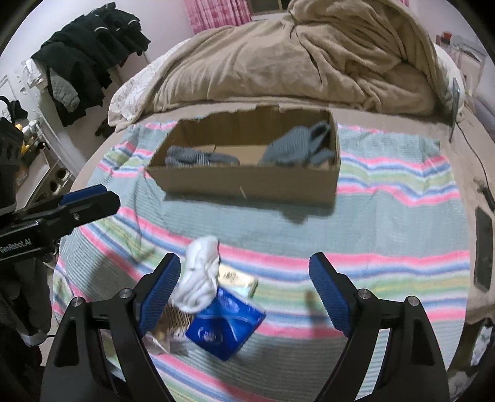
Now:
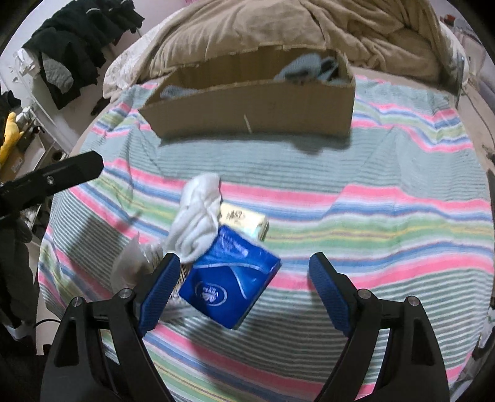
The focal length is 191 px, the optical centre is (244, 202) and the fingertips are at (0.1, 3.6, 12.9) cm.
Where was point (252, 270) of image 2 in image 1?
[242, 322]
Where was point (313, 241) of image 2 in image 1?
[292, 300]
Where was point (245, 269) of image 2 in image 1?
[237, 321]
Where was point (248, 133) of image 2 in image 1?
[243, 199]
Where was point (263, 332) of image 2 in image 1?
[250, 364]
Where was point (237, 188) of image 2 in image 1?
[233, 250]
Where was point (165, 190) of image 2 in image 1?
[171, 243]
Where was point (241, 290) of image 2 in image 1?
[233, 335]
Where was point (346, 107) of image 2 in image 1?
[331, 183]
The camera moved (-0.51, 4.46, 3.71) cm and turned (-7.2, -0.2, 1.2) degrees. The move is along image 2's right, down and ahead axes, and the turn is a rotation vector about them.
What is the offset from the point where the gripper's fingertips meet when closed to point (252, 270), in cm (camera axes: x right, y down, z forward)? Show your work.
In image 1: (242, 322)
Lens distortion: too large to triangulate
Depth ~ 13.4 cm
Right of the camera ~ 0.6 cm
Down from the camera ~ 5.0 cm
From the fingertips = (right, down, depth) - fingertips = (0.6, 5.0, 13.4) - (0.1, 3.6, 12.9) = (0.5, 1.4, 0.5) cm
If I closed now, would that point be between the fingertips? maybe
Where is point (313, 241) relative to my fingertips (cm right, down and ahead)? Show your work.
In image 1: (292, 300)
Lens distortion: too large to triangulate
Depth ~ 14.4 cm
Right of the camera ~ 5.5 cm
Down from the camera ~ 3.2 cm
From the fingertips = (right, down, depth) - fingertips = (5.5, 3.2, 14.4) - (0.1, 3.6, 12.9) = (5.4, -0.4, 1.5) cm
If I closed now, would that point be between the fingertips? no
